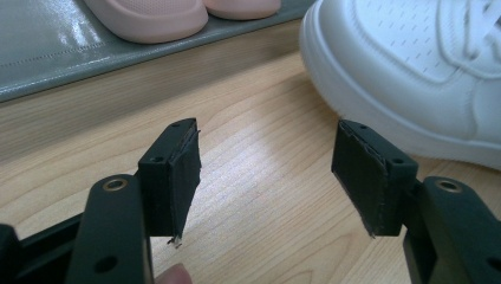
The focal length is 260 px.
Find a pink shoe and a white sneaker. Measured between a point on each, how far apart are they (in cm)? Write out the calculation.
Pink shoe: at (144, 20), depth ≈ 19.1 cm
White sneaker: at (402, 56), depth ≈ 17.2 cm
Difference in the image plane ≈ 18.4 cm
Depth difference = 19.1 - 17.2 = 1.9 cm
Straight-line distance = sqrt(difference in the image plane^2 + depth difference^2) = sqrt(18.4^2 + 1.9^2) = 18.5 cm
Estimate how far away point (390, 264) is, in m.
0.171
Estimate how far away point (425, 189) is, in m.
0.068
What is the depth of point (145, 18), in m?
0.191
